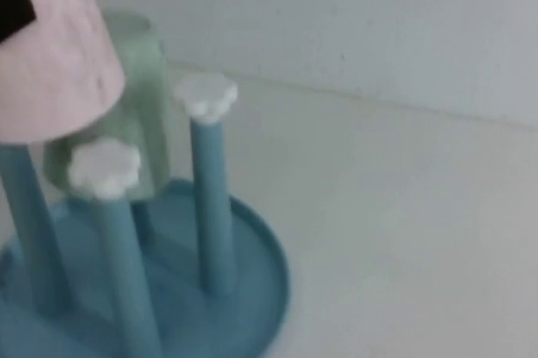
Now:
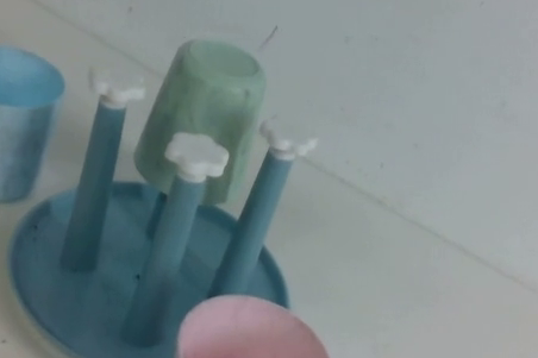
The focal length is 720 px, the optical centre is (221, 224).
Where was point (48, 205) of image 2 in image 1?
[6, 253]
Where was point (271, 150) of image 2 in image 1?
[192, 117]
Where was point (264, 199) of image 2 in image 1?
[211, 171]
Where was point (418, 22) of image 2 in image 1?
out of view
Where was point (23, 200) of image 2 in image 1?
out of view
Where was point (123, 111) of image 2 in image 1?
[20, 140]
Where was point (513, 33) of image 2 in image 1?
out of view
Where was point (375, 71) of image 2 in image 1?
out of view
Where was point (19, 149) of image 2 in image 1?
out of view
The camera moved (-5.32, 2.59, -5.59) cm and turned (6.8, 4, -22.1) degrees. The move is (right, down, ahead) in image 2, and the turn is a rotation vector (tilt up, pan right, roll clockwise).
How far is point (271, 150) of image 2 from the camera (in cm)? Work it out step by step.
In image 1: (192, 117)
Lens distortion: small
With the camera's turn undone = (192, 117) rotated by (-6.8, -4, 22.1) degrees = (169, 188)
Parallax in x = 169 - 271 = -102 px
Pixels from centre = 169 - 221 = -52 px
Depth = (focal length * move right - pixels from centre * move ahead) / parallax = (720 * (-5.32) - (-52) * (-5.59)) / (-102) = (-3830.4 - 290.68) / (-102) = -4121.08 / (-102) = 40.4 cm
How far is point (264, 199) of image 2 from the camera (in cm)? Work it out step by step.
In image 1: (211, 171)
Lens distortion: small
With the camera's turn undone = (211, 171) rotated by (-6.8, -4, 22.1) degrees = (166, 245)
Parallax in x = 166 - 264 = -98 px
Pixels from centre = 166 - 221 = -55 px
Depth = (focal length * move right - pixels from centre * move ahead) / parallax = (720 * (-5.32) - (-55) * (-5.59)) / (-98) = (-3830.4 - 307.45) / (-98) = -4137.85 / (-98) = 42.2 cm
